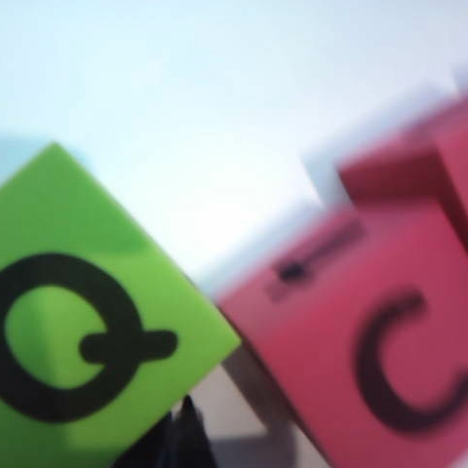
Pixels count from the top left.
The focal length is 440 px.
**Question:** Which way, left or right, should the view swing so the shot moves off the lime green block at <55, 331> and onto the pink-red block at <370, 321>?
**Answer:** right

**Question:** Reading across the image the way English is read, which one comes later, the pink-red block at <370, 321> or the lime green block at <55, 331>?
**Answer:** the pink-red block

